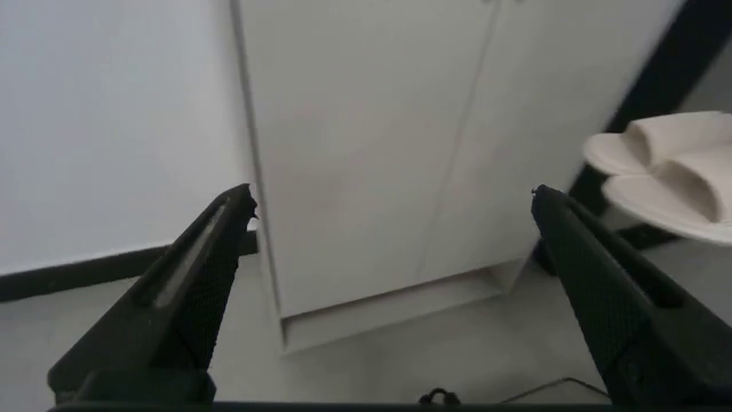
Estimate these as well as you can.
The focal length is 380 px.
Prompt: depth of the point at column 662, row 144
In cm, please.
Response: I'd estimate 24.5 centimetres.

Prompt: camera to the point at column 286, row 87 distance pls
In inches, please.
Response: The point at column 286, row 87 sits about 11.2 inches away.

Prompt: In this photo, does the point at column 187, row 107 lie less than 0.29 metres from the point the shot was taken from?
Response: no

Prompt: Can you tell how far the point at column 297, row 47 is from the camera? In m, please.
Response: Roughly 0.267 metres from the viewpoint.

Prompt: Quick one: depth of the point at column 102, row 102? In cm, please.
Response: It's about 46.3 centimetres away.

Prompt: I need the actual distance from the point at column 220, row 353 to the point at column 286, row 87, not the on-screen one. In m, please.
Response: It comes to 0.479 metres.

